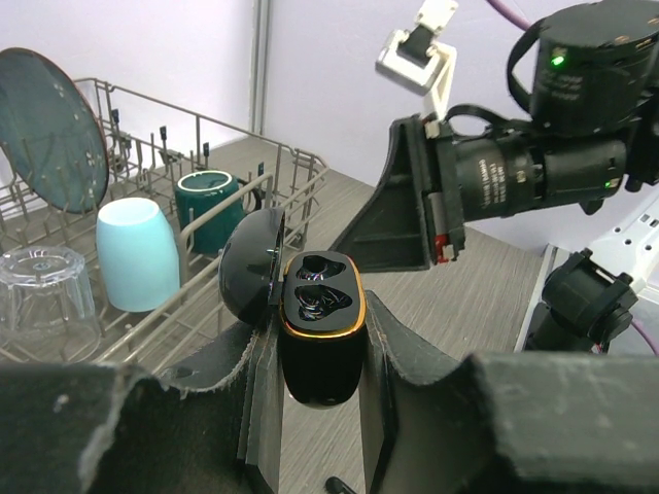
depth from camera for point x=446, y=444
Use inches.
Looks like 1.8 in.

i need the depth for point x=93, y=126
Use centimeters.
It's roughly 47.2 cm from the lens.

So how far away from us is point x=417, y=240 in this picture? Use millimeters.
Point x=417, y=240 sits about 272 mm away.

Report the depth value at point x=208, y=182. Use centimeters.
Approximately 51.5 cm.

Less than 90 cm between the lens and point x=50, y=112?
Yes

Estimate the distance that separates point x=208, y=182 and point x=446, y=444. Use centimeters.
That's roughly 51.1 cm.

